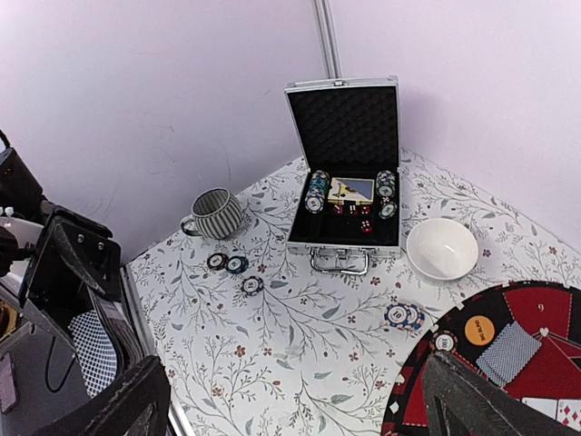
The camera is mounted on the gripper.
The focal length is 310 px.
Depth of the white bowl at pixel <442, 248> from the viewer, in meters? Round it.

That's 0.47m.

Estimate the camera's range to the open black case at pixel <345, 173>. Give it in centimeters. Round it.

Roughly 65cm.

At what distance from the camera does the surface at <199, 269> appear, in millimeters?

Looks like 599mm.

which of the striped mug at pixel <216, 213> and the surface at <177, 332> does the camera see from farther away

The striped mug at pixel <216, 213> is more distant.

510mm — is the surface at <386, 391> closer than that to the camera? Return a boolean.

true

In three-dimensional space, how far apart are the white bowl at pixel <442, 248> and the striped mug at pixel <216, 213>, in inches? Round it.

My estimate is 16in.

